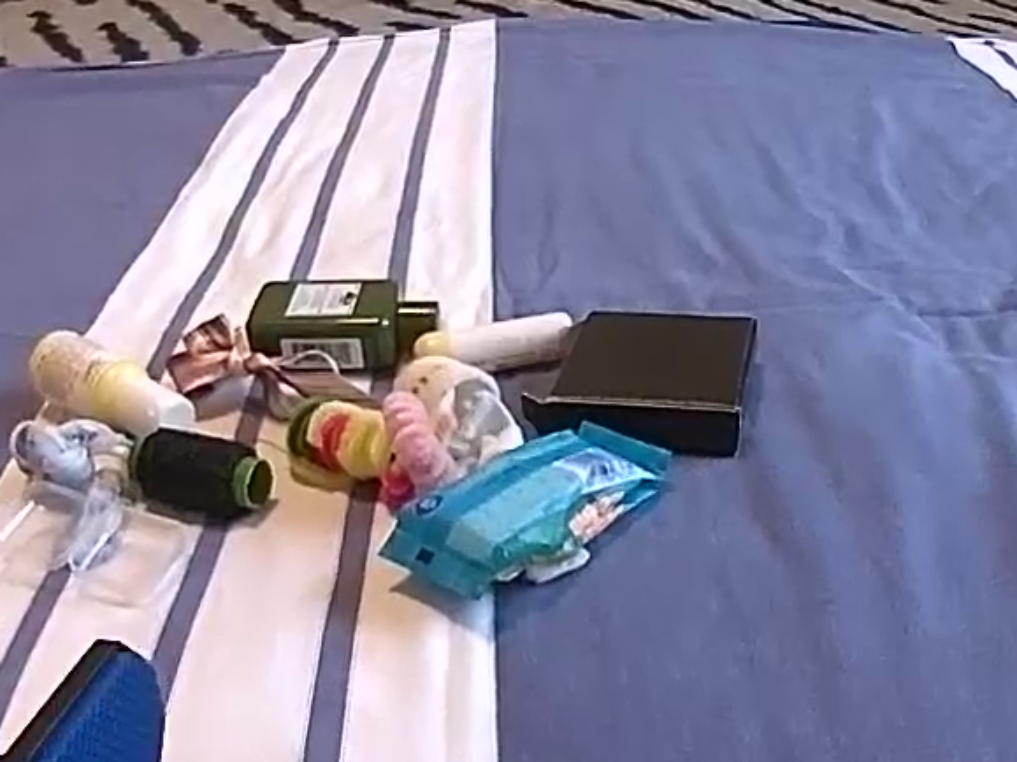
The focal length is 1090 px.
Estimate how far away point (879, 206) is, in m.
0.63
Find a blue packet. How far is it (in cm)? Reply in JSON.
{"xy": [538, 503], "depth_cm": 32.8}
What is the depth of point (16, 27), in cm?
114.6
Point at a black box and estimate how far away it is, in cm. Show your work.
Position in the image: (664, 383)
Endpoints: (561, 365), (744, 389)
Apparent size = √((744 - 561)² + (389 - 365)²) = 185 px
Physical size ≈ 7.1 cm
Distance from the camera = focal length · physical size / apparent size = 1090 · 7.1 / 185 = 41.8 cm
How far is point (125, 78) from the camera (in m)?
0.90
